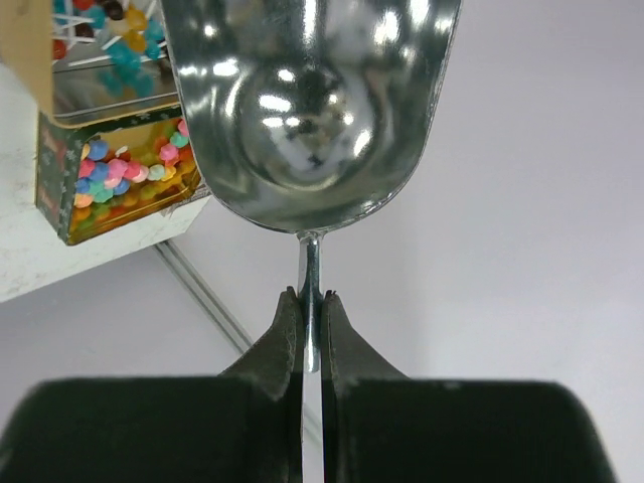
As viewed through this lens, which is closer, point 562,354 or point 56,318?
point 562,354

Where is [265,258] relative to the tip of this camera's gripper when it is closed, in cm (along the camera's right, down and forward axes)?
(-9.7, 0.7, 56.1)

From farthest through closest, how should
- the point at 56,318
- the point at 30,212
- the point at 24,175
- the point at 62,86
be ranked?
the point at 56,318
the point at 30,212
the point at 24,175
the point at 62,86

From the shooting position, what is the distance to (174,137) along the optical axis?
46.0 cm

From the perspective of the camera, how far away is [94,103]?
29.7 cm

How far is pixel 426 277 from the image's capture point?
1.865 feet

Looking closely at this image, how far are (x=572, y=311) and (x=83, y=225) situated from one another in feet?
1.93

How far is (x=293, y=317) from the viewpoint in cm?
10.9

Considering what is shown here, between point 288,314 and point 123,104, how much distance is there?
27.9 centimetres

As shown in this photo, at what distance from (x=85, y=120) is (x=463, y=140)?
414mm

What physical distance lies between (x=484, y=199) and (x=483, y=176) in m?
0.03

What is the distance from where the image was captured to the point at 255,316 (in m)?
0.76

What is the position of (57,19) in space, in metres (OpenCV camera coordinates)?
(-0.168, -0.143, 0.249)

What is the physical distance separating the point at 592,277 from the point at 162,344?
65.4 centimetres

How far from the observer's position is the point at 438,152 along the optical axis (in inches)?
20.31

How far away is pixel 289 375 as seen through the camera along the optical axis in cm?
7.1

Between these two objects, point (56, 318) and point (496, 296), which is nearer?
point (496, 296)

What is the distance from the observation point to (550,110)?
0.44 m

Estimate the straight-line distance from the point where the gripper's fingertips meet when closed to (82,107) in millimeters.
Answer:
256

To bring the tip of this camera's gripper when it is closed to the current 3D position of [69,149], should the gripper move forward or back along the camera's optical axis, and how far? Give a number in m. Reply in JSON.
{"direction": "forward", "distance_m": 0.158}

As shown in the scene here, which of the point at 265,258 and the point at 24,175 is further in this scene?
the point at 265,258

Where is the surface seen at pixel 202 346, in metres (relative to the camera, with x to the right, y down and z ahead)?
(-0.219, 0.194, 0.730)

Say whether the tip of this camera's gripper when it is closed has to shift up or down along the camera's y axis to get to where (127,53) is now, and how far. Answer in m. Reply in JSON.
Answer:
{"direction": "up", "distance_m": 0.170}

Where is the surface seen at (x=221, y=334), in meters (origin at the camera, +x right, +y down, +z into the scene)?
(-0.194, 0.181, 0.772)

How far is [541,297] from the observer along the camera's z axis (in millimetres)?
498

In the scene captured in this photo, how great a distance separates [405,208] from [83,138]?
0.40 m

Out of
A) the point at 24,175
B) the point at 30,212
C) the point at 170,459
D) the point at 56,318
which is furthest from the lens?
the point at 56,318
